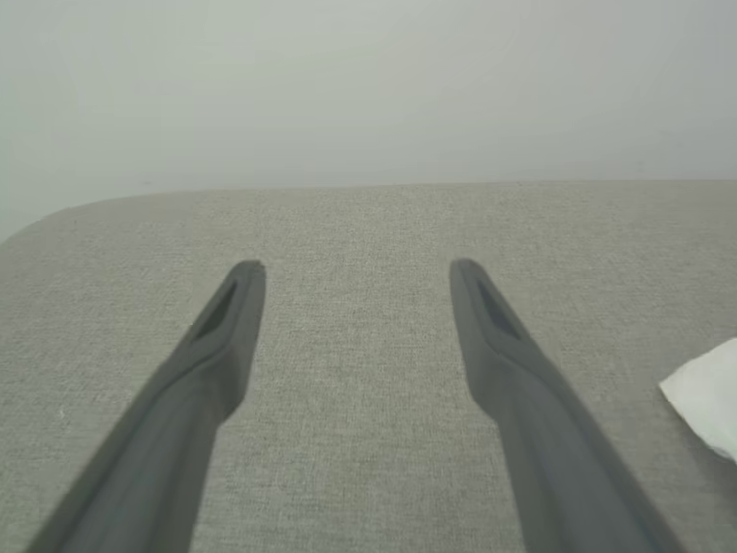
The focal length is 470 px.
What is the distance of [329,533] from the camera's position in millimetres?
180

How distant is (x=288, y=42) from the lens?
1.647 feet

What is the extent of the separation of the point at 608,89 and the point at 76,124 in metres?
0.646

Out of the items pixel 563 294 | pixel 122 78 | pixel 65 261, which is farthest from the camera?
pixel 122 78

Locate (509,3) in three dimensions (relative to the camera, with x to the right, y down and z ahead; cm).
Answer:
(14.5, -28.3, 46.1)

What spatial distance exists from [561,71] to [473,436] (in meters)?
0.448

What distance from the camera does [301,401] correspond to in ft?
0.738

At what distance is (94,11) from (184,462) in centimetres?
60.4

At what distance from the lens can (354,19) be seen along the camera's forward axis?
0.482m

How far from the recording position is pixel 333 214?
377 mm

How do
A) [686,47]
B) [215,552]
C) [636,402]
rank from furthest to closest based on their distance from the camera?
[686,47]
[636,402]
[215,552]

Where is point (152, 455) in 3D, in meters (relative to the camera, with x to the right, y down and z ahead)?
(-0.030, 0.024, 0.066)

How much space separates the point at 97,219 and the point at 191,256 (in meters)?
0.140

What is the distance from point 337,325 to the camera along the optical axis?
26.3cm

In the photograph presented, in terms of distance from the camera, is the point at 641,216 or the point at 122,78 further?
the point at 122,78

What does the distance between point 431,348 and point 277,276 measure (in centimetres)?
11.6

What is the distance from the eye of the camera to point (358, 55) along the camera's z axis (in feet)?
1.652

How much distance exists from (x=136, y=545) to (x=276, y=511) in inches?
5.60

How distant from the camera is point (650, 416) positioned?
20.5 centimetres

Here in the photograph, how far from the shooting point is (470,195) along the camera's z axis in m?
0.392

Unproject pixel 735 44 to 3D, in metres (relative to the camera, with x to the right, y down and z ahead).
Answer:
(0.391, -0.246, 0.464)

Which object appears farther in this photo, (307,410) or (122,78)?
(122,78)
